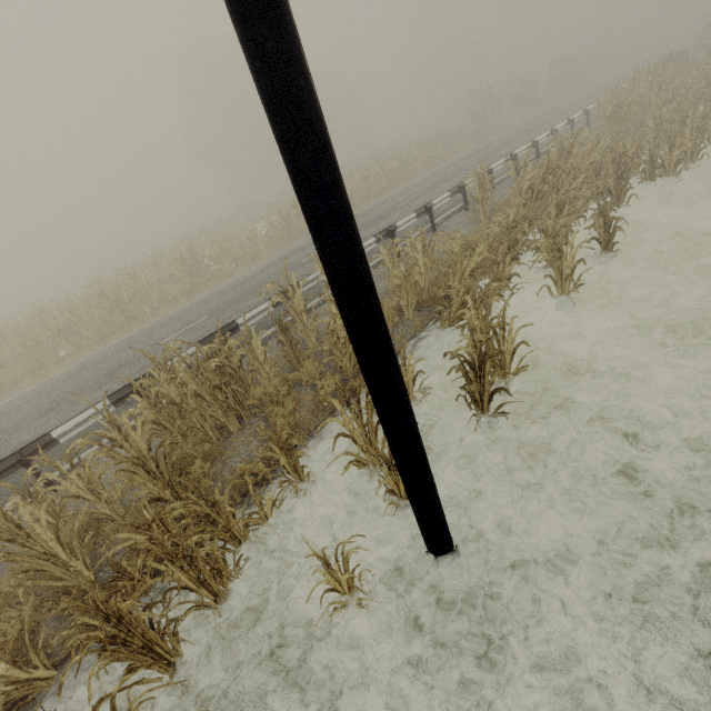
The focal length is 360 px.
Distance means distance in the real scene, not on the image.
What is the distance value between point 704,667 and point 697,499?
5.30 ft

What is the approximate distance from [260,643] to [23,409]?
406 inches

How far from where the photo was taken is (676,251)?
26.1 feet

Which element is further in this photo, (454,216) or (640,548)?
(454,216)

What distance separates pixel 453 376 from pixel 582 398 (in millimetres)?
2091

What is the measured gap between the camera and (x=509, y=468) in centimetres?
474

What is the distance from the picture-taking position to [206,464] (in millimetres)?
5645

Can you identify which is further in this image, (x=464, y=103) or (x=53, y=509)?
(x=464, y=103)

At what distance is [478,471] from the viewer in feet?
15.9

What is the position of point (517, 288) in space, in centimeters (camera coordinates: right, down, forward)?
(393, -163, 864)

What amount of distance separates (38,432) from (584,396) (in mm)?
11274

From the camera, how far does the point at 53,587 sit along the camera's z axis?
4.41 m

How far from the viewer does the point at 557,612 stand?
131 inches

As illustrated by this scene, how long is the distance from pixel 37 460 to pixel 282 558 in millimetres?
6166

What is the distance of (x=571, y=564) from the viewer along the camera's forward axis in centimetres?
362

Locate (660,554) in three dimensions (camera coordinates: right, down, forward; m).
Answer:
(2.98, 1.95, 3.47)

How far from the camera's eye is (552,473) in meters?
4.50

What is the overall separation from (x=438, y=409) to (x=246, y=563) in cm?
367

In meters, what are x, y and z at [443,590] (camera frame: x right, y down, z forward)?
(0.94, 2.49, 3.77)

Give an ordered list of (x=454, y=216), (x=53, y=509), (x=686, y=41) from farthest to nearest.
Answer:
(x=686, y=41)
(x=454, y=216)
(x=53, y=509)

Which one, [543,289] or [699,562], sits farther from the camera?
[543,289]

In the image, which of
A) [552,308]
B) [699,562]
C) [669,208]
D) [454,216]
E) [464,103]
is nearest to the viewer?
[699,562]
